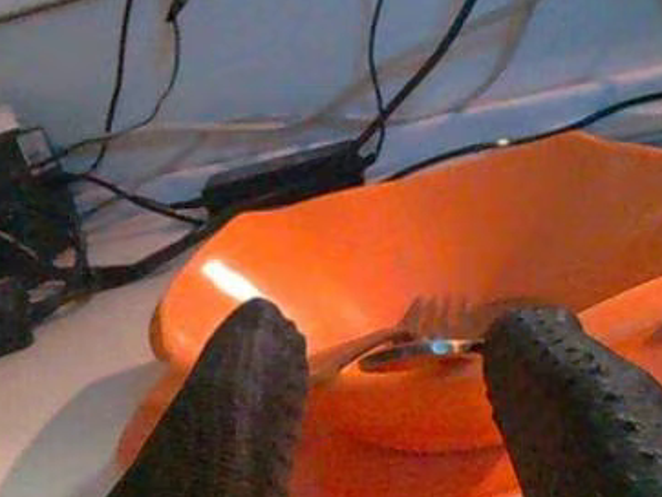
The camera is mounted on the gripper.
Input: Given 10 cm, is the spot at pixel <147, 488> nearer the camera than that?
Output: Yep.
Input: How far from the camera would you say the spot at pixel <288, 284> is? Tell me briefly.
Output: It's roughly 30.6 cm from the lens.
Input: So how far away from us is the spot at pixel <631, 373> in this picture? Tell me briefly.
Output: I'd say 7.7 cm.
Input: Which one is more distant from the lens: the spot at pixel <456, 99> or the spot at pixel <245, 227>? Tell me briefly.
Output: The spot at pixel <456, 99> is further away.
